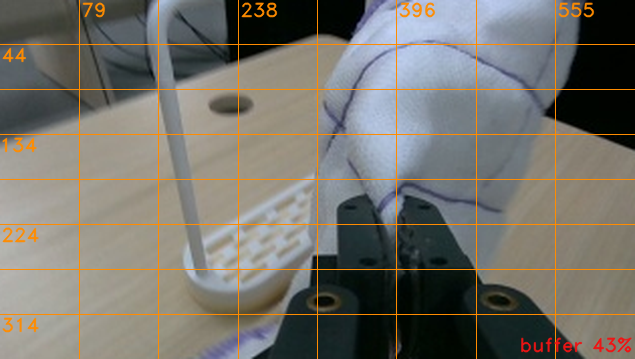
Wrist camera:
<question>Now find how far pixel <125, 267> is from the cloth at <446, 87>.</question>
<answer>267 mm</answer>
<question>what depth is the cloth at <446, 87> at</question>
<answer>129 mm</answer>
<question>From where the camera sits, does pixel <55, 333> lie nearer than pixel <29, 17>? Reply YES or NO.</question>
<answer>YES</answer>
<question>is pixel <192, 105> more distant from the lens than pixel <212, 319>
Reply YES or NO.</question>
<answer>YES</answer>
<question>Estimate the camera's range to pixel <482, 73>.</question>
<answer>130 mm</answer>
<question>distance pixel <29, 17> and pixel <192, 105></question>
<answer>1236 mm</answer>
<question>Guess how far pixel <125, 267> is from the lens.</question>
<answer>313 mm</answer>
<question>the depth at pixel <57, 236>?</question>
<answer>333 mm</answer>
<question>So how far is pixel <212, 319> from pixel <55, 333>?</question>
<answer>92 mm</answer>
